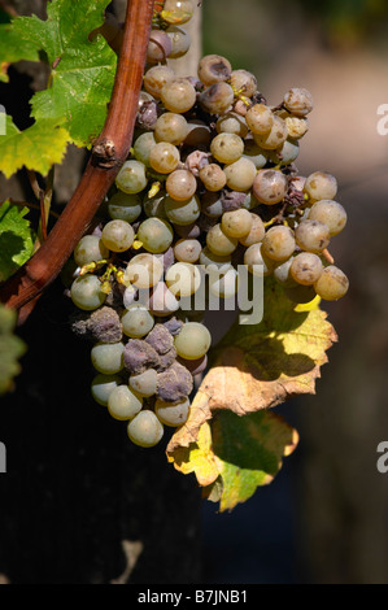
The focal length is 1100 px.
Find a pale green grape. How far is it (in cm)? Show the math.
Pixel: (145, 428)
Edges: (143, 410), (147, 445)
Span in pixels = sqrt((147 - 143)**2 + (445 - 410)**2) = 35 px
Physical span ~ 1.5 cm
Depth = focal length * physical span / span in pixels = 1100 * 1.5 / 35 = 47.1 cm
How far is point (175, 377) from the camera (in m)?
0.468
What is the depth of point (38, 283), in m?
0.452
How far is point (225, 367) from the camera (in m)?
0.518
